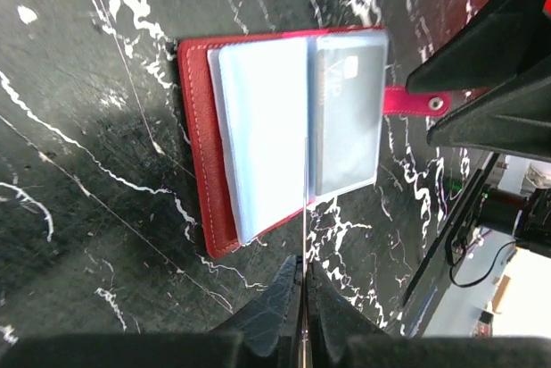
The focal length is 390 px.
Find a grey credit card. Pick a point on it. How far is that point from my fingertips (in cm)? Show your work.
Where the fingertips would meet: at (303, 264), depth ~ 14.9 cm
Grey credit card: at (349, 53), depth ~ 21.6 cm
Forward = object depth - fingertip depth = 21.6 - 14.9 = 6.7 cm
Right of the fingertips ~ 2.5 cm
Down from the fingertips ~ -11.0 cm
Total distance = sqrt(forward**2 + right**2 + down**2) = sqrt(6.7**2 + 2.5**2 + (-11.0)**2) = 13.1 cm
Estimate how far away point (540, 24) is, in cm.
23.7
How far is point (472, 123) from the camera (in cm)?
22.5
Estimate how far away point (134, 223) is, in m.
0.165
